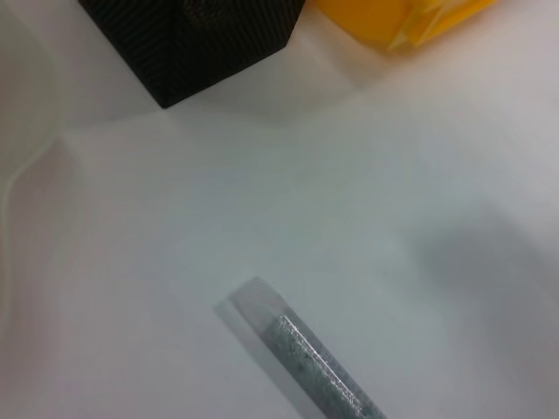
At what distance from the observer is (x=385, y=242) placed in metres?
0.23

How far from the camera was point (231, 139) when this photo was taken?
228mm

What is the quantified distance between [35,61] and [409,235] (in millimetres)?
159

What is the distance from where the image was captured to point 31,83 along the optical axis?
16.5 centimetres

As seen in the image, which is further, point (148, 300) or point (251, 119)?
point (251, 119)

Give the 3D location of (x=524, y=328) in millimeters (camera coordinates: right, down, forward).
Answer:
(107, 50, 228)

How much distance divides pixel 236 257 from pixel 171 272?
2.6 cm

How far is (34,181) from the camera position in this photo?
0.20m

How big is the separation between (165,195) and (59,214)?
0.129 ft

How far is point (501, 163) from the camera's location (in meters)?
0.26

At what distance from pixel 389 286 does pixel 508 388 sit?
6.2 centimetres

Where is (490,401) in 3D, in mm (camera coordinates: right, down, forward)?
(86, 75, 213)

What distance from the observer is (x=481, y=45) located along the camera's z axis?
28.5 cm

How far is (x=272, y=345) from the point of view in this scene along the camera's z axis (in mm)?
200

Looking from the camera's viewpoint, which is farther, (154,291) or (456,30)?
(456,30)

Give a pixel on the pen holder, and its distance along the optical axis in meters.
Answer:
[192,43], 0.197 meters

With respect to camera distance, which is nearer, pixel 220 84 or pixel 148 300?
pixel 148 300

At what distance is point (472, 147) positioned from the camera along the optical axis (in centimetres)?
25.8
